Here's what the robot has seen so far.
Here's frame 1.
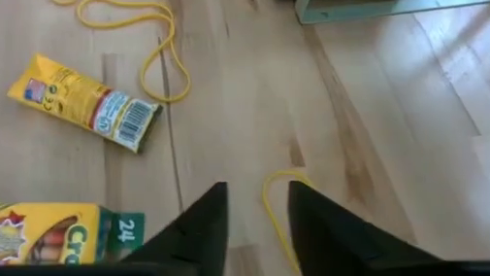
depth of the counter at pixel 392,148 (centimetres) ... 24
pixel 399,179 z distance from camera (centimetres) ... 23
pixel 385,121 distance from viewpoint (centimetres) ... 25
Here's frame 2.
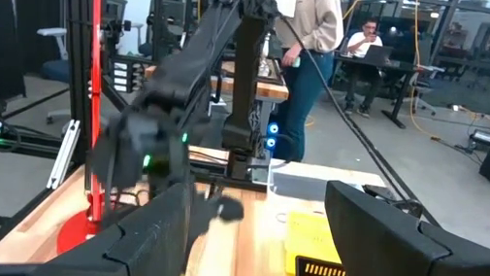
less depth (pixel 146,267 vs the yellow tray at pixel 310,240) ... pixel 146,267
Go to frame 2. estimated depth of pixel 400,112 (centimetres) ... 470
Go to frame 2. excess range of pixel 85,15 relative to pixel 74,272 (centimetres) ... 57
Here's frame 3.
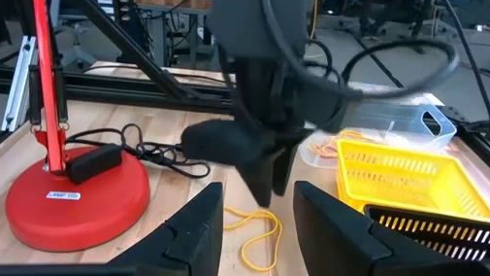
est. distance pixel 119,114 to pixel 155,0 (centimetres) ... 111
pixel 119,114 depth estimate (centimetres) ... 52
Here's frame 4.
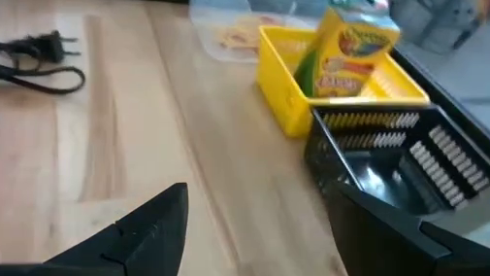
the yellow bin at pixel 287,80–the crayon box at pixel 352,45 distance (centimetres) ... 7
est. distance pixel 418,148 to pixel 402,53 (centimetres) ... 21
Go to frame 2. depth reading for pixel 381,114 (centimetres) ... 469
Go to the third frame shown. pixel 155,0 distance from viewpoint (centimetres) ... 144
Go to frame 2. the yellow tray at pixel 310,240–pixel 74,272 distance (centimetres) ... 53
